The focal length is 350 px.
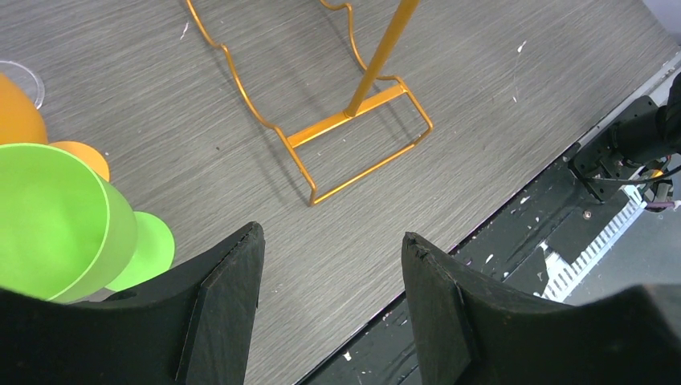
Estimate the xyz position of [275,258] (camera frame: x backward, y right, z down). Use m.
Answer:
(-0.350, -0.065, 0.066)

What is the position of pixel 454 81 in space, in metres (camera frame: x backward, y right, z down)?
(-0.452, 0.150, -0.147)

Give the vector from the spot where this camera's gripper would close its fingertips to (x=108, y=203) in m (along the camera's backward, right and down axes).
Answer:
(-0.028, -0.117, -0.013)

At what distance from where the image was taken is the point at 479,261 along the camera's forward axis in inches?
15.77

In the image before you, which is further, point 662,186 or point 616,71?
point 616,71

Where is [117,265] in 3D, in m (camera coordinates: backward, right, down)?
(-0.203, -0.132, 0.042)

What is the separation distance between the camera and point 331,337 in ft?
1.133

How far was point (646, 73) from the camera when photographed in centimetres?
54.2

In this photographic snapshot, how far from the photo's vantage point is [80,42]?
35.5 cm

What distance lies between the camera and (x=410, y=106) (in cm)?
42.8

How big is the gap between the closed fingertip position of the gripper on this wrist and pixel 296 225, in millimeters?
218

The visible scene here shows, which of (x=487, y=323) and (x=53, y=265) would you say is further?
(x=53, y=265)

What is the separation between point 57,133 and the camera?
0.330m

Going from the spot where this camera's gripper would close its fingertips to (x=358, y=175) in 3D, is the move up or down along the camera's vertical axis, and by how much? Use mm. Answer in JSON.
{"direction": "up", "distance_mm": 39}

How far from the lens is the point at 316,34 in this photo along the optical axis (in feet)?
1.380

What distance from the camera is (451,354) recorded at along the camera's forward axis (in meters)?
0.082

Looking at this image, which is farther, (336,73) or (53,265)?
(336,73)

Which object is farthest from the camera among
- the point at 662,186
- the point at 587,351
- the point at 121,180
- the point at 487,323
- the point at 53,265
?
the point at 662,186

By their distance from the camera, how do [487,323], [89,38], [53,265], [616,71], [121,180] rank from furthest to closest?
[616,71], [89,38], [121,180], [53,265], [487,323]

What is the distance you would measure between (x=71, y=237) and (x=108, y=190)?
10.5 cm

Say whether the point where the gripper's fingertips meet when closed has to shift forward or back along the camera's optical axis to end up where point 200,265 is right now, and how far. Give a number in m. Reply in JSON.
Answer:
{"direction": "back", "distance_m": 0.052}

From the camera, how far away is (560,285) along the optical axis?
0.416m

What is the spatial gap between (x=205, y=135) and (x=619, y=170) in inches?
20.95

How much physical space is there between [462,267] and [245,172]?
0.985ft

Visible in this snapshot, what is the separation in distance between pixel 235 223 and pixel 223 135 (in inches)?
3.75

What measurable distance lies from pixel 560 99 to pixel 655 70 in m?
0.208

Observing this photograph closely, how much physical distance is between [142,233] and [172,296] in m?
0.296
